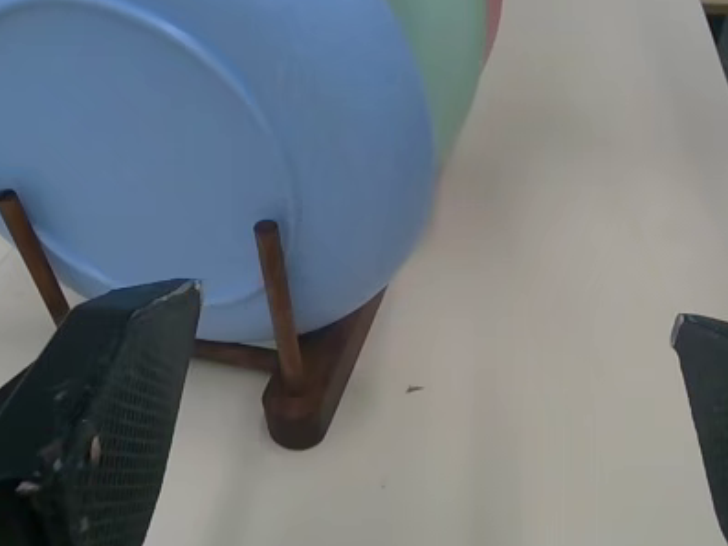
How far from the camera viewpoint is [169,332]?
9.0cm

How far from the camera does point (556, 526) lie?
221 millimetres

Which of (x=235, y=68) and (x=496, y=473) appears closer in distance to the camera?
(x=235, y=68)

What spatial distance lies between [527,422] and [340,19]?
0.153 meters

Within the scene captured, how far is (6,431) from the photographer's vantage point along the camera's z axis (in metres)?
0.064

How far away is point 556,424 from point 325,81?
5.79 inches

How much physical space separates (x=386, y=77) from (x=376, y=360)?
0.131 metres

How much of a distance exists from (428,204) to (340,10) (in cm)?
6.6

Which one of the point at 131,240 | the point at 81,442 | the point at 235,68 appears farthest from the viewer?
the point at 131,240

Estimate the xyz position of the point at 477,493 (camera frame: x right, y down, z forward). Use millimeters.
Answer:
(37, 72, 233)

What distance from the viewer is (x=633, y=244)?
32.3cm

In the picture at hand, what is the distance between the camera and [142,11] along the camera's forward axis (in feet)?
0.546

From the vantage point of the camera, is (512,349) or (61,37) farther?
(512,349)

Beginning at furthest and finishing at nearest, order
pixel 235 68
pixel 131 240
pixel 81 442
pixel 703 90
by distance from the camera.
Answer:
1. pixel 703 90
2. pixel 131 240
3. pixel 235 68
4. pixel 81 442

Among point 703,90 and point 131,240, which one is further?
point 703,90

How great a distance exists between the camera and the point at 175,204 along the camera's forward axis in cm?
20.4

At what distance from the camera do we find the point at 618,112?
412mm

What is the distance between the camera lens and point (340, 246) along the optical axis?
0.206m

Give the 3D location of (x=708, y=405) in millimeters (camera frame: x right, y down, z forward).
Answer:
(45, 17, 92)

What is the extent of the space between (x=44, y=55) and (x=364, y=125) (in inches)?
3.19

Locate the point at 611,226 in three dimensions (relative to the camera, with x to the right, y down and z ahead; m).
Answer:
(0.115, -0.022, 0.334)

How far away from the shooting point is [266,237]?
0.195 metres

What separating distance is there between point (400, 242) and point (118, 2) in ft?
0.322
